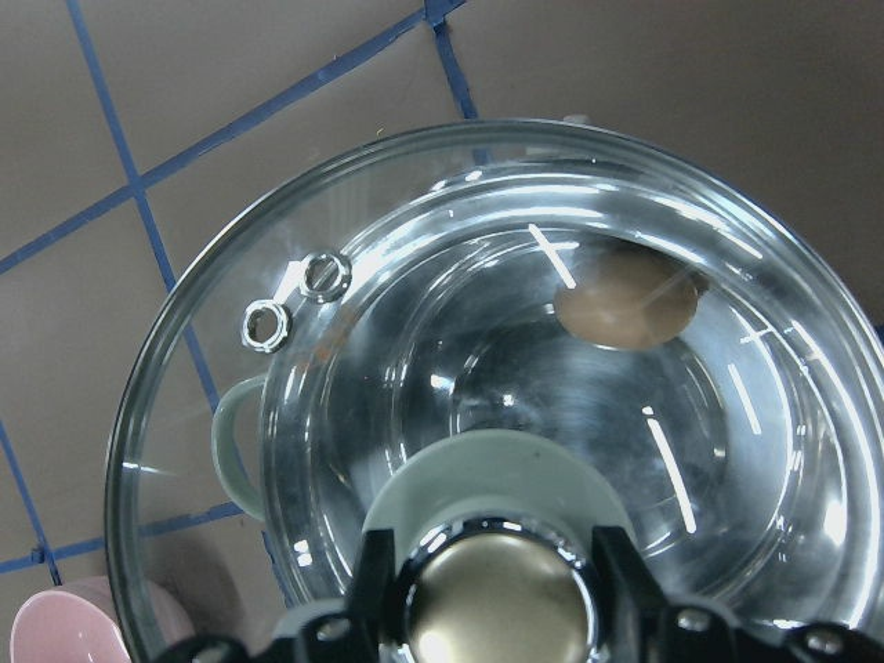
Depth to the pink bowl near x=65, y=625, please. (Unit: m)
0.49 meters
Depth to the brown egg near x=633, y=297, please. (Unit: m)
0.22 meters
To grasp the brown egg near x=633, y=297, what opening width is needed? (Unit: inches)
2 inches
